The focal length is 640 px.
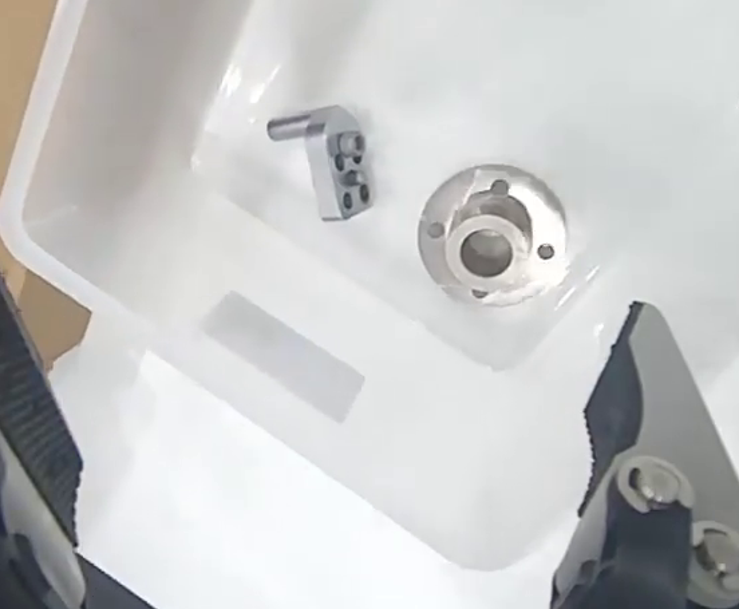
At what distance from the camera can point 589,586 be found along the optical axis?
3.13 inches

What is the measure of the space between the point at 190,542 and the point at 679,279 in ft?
0.99

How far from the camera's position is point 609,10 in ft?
0.71

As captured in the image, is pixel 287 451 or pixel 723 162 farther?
pixel 287 451

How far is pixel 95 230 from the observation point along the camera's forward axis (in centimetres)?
20.9

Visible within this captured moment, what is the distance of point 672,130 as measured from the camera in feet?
0.75

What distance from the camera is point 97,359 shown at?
34.2 cm

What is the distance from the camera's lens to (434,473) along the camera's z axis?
0.22m

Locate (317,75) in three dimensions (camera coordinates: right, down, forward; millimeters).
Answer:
(-20, -89, 247)

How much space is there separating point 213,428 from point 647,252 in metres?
0.22

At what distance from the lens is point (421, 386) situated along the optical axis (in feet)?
0.84

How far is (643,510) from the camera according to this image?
8.7cm

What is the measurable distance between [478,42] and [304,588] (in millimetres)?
303

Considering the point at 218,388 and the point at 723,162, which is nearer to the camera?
the point at 218,388

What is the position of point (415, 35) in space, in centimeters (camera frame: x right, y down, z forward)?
(1.7, -9.8, 23.4)

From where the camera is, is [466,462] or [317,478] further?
[317,478]

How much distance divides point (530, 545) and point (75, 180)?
189 mm

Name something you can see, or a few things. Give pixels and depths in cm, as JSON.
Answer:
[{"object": "white plastic bin", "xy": [74, 102], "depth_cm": 19.8}, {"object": "small grey L-shaped bracket", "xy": [340, 167], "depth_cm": 24.5}, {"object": "round metal flange", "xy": [493, 234], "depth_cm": 24.5}]
